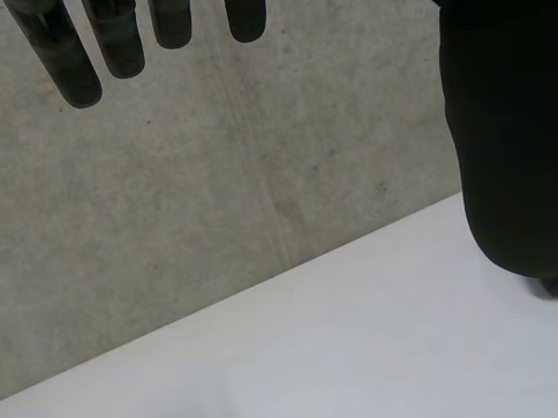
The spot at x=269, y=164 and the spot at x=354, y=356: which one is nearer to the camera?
The spot at x=354, y=356.
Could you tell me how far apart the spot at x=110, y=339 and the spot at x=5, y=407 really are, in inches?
~6.9in.
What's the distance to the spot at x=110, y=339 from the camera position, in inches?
~28.3in.
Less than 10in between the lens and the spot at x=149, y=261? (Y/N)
N.
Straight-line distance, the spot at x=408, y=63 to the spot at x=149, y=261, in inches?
~22.1in.
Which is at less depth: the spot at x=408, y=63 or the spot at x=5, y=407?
The spot at x=5, y=407.
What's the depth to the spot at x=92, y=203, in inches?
~26.3in.
